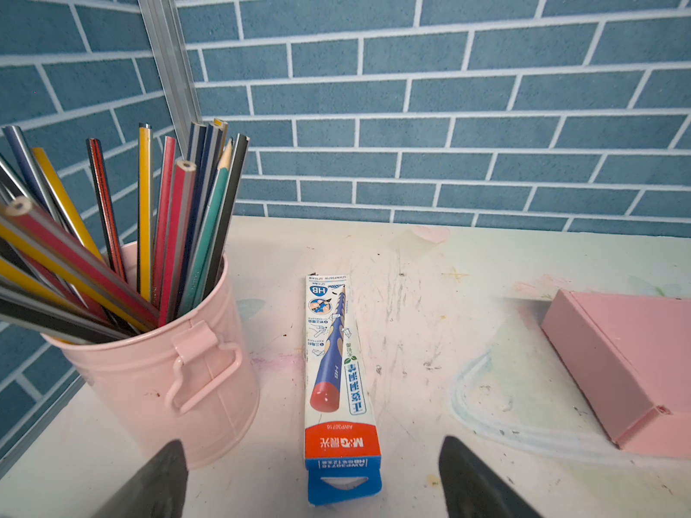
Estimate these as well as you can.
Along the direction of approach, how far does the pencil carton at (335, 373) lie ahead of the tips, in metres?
Approximately 0.112 m.
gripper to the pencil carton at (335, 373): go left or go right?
I'm going with right.
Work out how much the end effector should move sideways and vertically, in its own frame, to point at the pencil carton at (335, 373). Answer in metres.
You'd move 0.022 m to the right and 0.073 m down.
